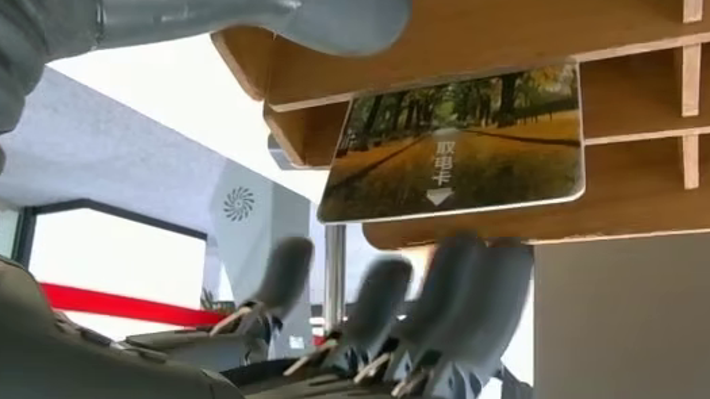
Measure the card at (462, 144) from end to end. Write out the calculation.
Actual size ≈ 5.3 cm
Endpoints: (335, 158), (581, 131)
Apparent size = √((581 − 335)² + (158 − 131)²) = 247 px
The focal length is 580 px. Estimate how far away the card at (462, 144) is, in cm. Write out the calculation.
Distance = focal length × actual size / apparent size = 580 × 5.3 / 247 = 12.4 cm
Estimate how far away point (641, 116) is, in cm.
13.8
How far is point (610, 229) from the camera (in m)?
0.158
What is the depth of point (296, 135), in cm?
16.6
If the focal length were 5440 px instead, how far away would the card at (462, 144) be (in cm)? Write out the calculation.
Distance = focal length × actual size / apparent size = 5440 × 5.3 / 247 = 116.7 cm
